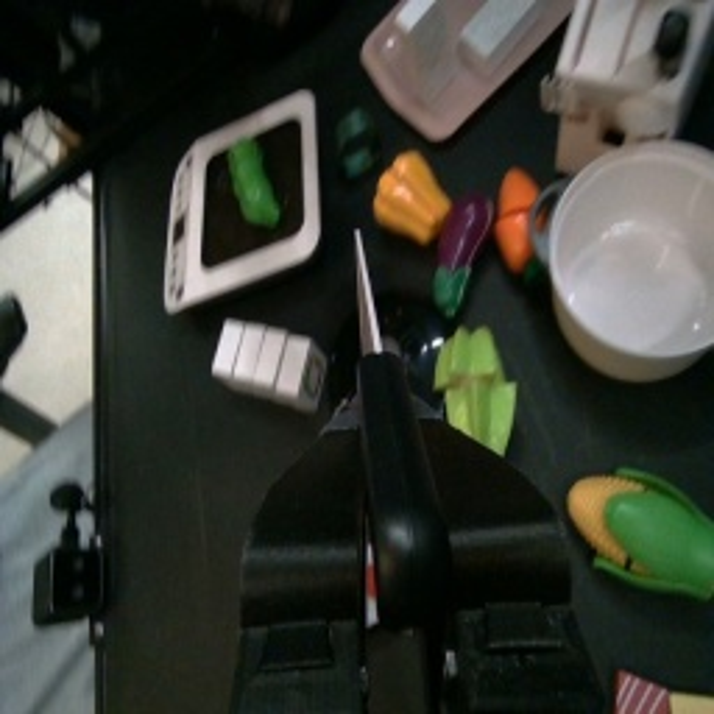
estimated depth of the point at (230,447) (millimeters) ... 399
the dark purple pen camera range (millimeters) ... Not in this picture.
the white bowl z distance from camera (millimeters) ... 313
